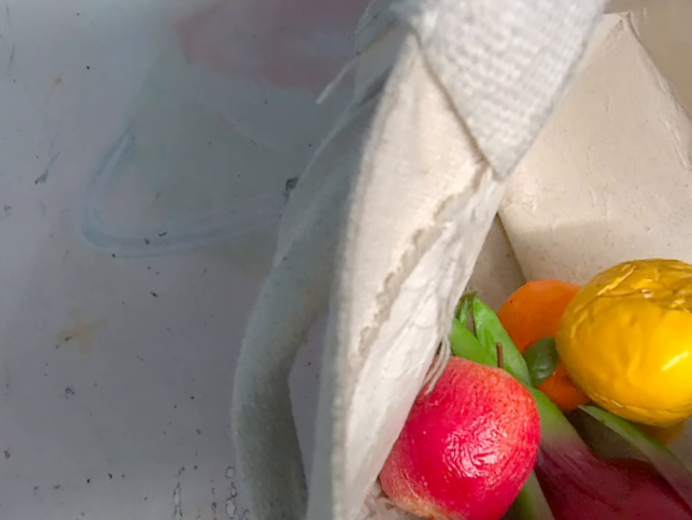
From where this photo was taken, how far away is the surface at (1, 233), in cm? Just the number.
33.6
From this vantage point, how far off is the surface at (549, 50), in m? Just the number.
0.091
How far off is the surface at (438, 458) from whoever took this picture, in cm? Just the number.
17.6
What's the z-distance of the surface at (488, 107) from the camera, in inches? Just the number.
3.5
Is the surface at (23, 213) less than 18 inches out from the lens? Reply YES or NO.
YES
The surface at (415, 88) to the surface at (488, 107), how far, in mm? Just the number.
13
